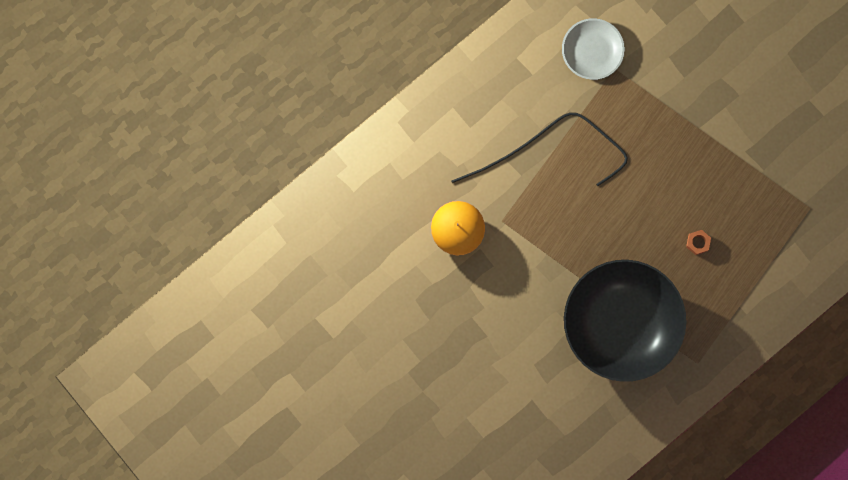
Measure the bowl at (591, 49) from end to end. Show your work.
Physical size ≈ 9.3 cm
Endpoints: (571, 70), (614, 27)
Size in pixels = √((614 − 571)² + (70 − 27)²) = 61 px
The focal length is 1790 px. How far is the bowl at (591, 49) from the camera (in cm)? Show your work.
Depth = focal length × physical size / size in pixels = 1790 × 9.3 / 61 = 272.9 cm
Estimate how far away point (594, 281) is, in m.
2.64
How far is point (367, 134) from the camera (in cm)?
270.5
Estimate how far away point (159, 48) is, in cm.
369.1
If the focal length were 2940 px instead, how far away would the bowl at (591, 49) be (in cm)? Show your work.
Depth = focal length × physical size / size in pixels = 2940 × 9.3 / 61 = 448.2 cm
